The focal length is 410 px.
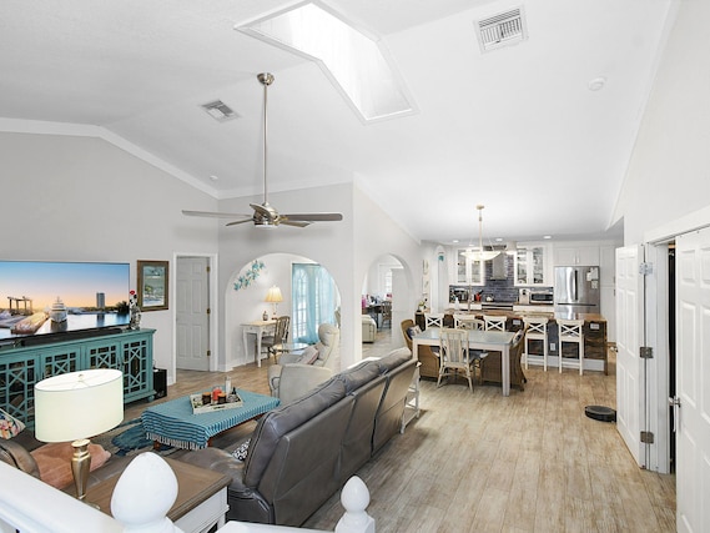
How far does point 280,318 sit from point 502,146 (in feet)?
15.5

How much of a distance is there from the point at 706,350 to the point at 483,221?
5.49m

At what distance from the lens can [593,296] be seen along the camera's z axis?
9.02m

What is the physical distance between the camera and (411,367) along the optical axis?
411 cm

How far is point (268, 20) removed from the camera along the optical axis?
3108mm

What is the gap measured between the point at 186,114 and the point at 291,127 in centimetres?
119

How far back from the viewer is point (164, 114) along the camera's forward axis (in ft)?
15.6

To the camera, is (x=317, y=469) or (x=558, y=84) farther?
(x=558, y=84)

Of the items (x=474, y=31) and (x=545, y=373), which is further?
(x=545, y=373)

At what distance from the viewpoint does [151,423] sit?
3.71 metres

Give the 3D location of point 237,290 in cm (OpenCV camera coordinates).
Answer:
(-216, 44, 756)

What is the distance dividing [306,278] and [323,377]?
5548 millimetres

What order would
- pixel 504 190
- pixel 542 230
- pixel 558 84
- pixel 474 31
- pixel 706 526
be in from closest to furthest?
1. pixel 706 526
2. pixel 474 31
3. pixel 558 84
4. pixel 504 190
5. pixel 542 230

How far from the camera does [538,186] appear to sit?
19.3 ft

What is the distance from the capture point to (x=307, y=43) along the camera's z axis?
3438 mm

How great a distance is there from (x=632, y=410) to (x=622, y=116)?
279cm

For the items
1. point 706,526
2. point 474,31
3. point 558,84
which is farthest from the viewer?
point 558,84

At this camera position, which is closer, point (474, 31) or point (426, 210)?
point (474, 31)

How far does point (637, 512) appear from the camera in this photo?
9.72 ft

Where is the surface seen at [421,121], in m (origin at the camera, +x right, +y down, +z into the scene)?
(0.70, -1.53, 4.38)

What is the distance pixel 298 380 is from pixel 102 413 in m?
2.83

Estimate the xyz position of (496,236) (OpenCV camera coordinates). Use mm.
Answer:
(2961, -630, 8721)

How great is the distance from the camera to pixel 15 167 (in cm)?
465
